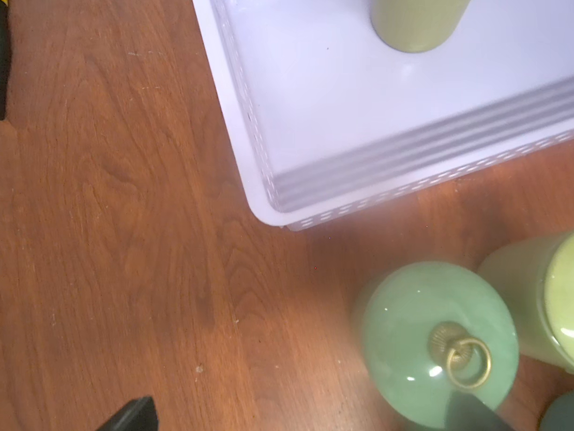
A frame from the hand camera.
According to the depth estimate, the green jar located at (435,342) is 147 mm from the camera.
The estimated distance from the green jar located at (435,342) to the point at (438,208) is 133 mm.
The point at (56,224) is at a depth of 286 mm.
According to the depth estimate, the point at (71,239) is 282 mm from the camera.
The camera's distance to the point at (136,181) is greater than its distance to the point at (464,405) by 202 mm.
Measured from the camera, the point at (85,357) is 261 mm away.
